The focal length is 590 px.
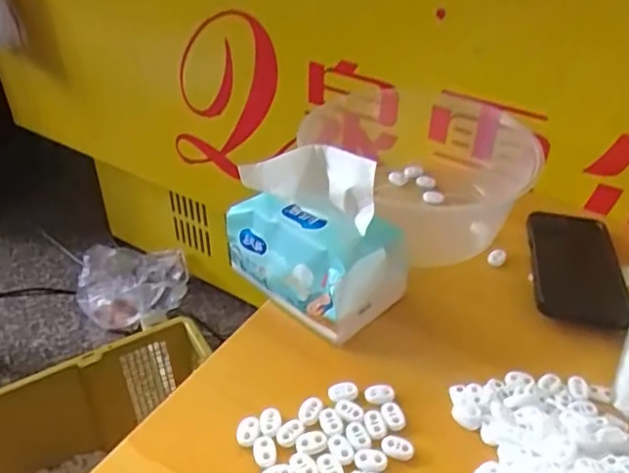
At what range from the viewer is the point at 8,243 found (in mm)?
1433

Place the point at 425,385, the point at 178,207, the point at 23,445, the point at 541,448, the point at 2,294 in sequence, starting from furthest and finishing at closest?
the point at 2,294, the point at 178,207, the point at 23,445, the point at 425,385, the point at 541,448

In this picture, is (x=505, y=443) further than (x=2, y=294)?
No

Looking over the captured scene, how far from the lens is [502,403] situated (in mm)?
437

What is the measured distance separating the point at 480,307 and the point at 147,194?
0.798m

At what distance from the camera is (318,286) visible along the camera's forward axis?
481 millimetres

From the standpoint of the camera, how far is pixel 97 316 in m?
1.187

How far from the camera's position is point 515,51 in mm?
1006

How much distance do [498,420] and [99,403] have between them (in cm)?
66.8

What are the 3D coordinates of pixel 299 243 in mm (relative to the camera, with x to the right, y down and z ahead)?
(-12, 6, 486)

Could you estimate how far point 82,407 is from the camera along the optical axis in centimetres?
88.7

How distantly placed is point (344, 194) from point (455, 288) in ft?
0.513

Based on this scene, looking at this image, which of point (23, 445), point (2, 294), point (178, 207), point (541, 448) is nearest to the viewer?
point (541, 448)

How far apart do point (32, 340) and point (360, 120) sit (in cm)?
83.9

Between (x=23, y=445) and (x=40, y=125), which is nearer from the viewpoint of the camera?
(x=23, y=445)

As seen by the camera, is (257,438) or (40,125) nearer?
(257,438)

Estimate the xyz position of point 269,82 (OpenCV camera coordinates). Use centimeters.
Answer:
(-6.2, -20.9, 80.4)

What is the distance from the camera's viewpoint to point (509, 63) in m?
1.031

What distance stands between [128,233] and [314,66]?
72.5 cm

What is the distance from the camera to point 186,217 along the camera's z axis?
3.849 feet

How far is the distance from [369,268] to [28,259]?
1139mm

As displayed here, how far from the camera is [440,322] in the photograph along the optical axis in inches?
20.67

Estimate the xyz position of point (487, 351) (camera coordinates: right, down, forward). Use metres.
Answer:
(0.147, 0.097, 0.501)
